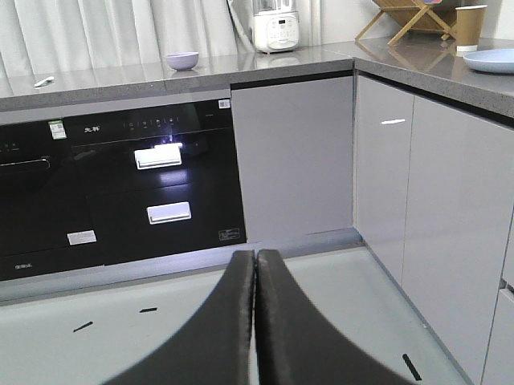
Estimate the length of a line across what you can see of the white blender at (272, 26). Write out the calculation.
Physical size ≈ 21.3 cm
Edges: (253, 26), (299, 26)
Size in pixels = 299 − 253 = 46 px
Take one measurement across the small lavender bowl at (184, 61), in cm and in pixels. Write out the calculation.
Physical size ≈ 11.8 cm
Edges: (166, 61), (197, 61)
Size in pixels = 197 − 166 = 31 px
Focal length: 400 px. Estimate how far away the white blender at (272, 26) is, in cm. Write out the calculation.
Distance from the camera = focal length × physical size ÷ size in pixels = 400 × 21.3 ÷ 46 = 185.2 cm
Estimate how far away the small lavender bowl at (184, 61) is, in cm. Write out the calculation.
Distance from the camera = focal length × physical size ÷ size in pixels = 400 × 11.8 ÷ 31 = 152.3 cm
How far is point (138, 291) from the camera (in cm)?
165.3
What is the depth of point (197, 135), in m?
1.491
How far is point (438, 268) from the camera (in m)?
1.063
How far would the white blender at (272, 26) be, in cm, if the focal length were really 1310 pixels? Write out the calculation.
Distance from the camera = focal length × physical size ÷ size in pixels = 1310 × 21.3 ÷ 46 = 606.6 cm
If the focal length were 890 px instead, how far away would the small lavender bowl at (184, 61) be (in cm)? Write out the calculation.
Distance from the camera = focal length × physical size ÷ size in pixels = 890 × 11.8 ÷ 31 = 338.8 cm
